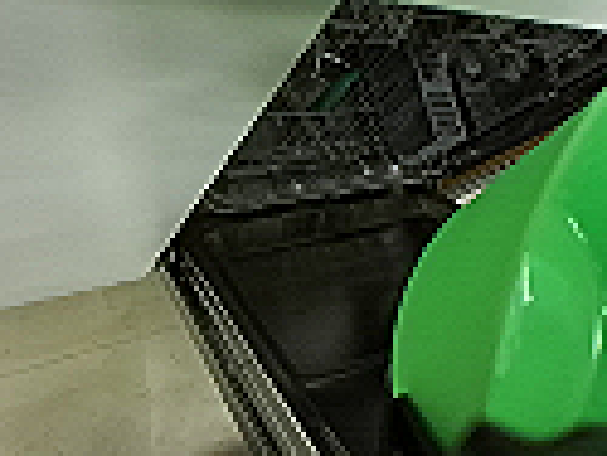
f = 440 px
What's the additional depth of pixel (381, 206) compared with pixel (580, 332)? 649 millimetres
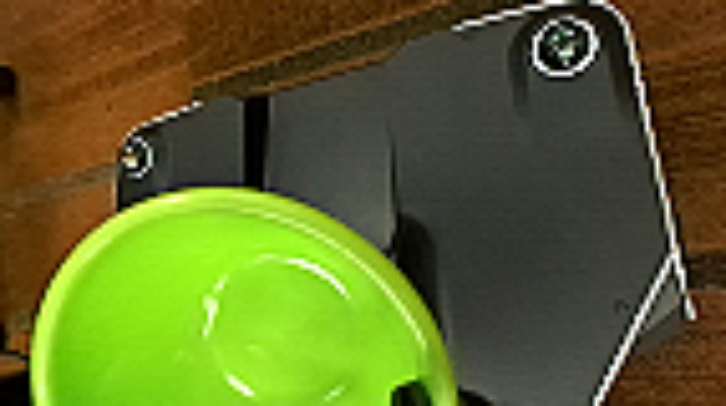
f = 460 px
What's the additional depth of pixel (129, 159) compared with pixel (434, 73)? 189 millimetres
